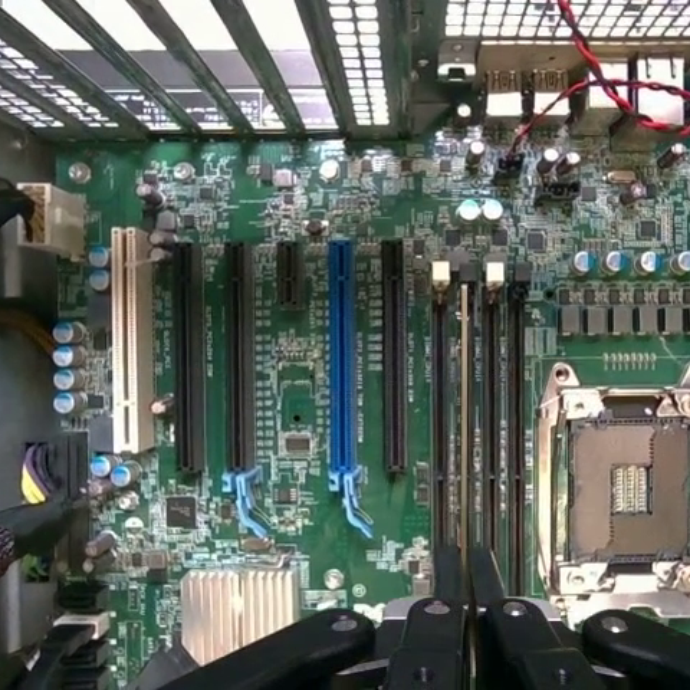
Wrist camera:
What width must the gripper clear to close on the bare CPU socket?
47 mm.

What's the range from the camera to the bare CPU socket?
230 mm.

I want to know how far the heat sink at [236, 613] is from the bare CPU socket at [633, 482].
168 mm.

